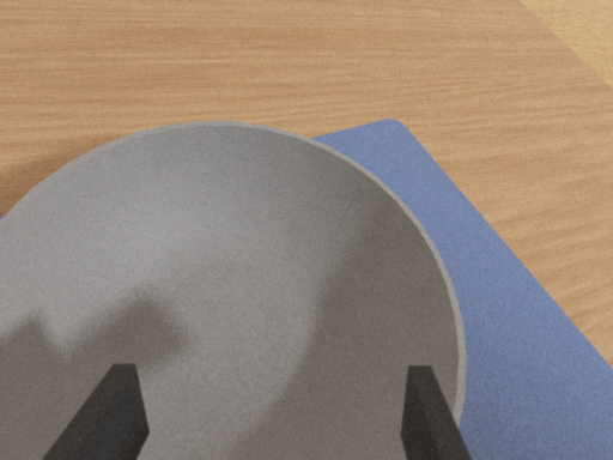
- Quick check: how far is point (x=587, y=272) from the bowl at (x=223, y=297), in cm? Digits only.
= 23.4
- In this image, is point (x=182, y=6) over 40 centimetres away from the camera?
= no
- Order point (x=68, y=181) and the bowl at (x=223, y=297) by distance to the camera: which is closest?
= point (x=68, y=181)
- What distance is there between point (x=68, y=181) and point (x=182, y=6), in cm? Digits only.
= 22.5
